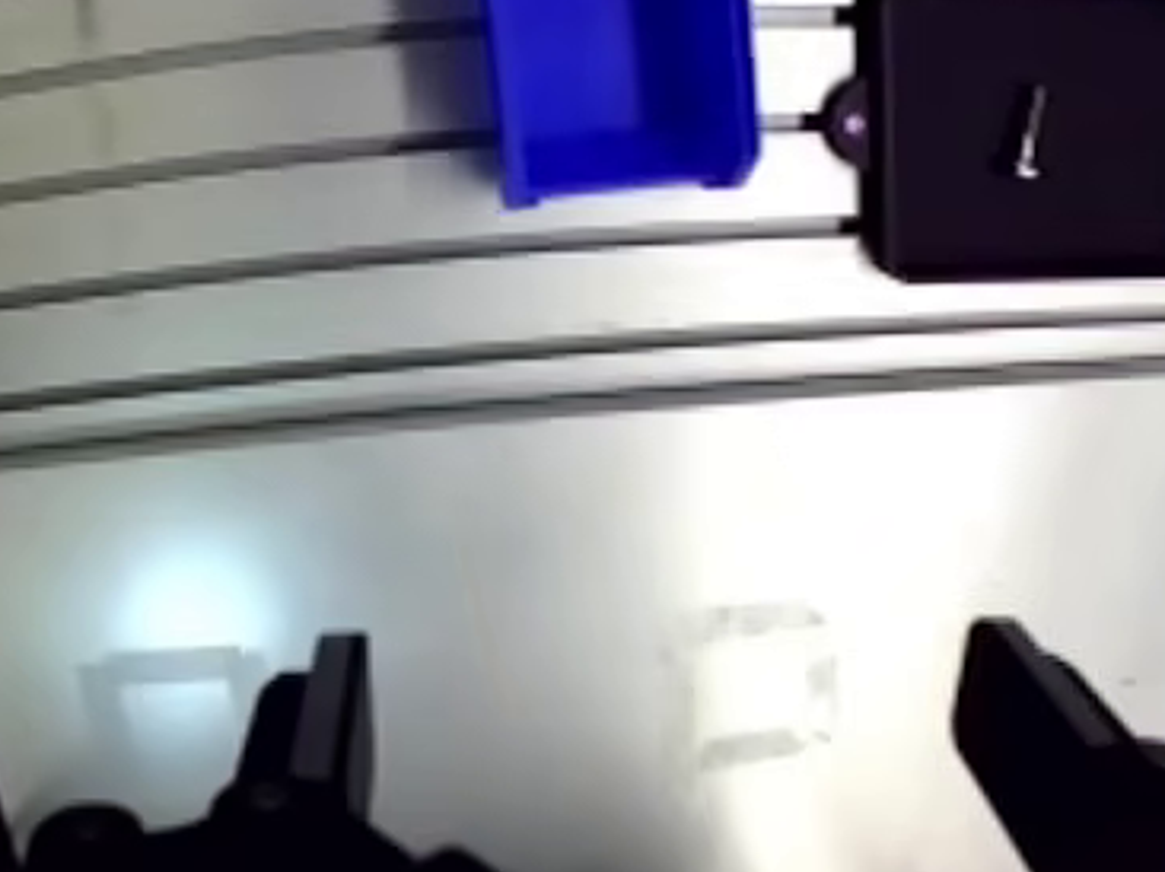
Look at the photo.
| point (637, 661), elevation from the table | 0.0 cm |
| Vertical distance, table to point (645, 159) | 2.9 cm |
